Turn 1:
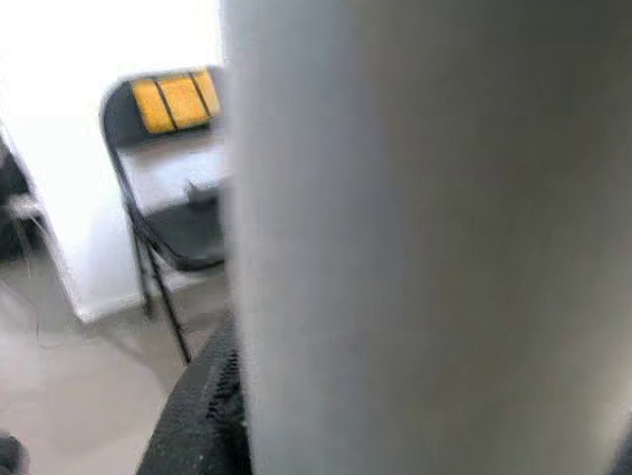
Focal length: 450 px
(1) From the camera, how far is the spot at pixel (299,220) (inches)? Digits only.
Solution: 2.0
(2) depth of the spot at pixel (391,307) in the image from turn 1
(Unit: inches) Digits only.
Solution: 2.0
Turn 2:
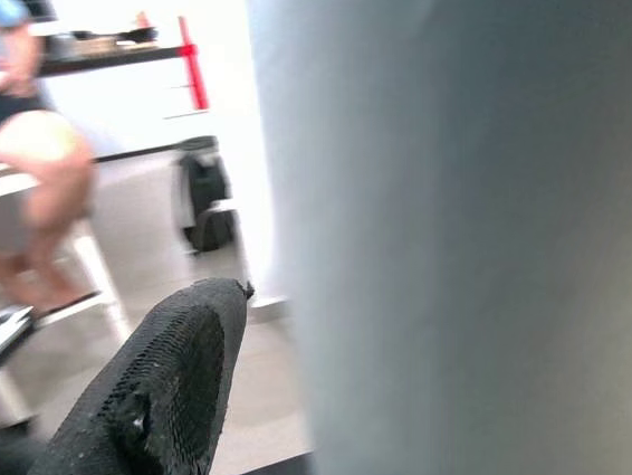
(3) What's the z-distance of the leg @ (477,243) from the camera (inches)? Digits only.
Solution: 1.6
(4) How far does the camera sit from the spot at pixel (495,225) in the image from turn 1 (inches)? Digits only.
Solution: 1.8
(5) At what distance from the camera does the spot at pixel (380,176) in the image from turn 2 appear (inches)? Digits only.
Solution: 1.6
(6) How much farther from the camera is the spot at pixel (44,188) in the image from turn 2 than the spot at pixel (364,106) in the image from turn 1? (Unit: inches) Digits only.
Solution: 34.7
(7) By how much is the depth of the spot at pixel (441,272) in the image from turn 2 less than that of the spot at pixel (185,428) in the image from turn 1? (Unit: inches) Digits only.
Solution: 0.9
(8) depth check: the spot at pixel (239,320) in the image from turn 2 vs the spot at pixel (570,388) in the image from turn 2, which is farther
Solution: spot at pixel (239,320) in the image from turn 2
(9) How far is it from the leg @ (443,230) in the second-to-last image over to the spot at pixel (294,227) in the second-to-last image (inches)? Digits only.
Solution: 0.6
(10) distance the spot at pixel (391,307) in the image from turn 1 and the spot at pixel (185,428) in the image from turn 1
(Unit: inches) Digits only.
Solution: 1.4
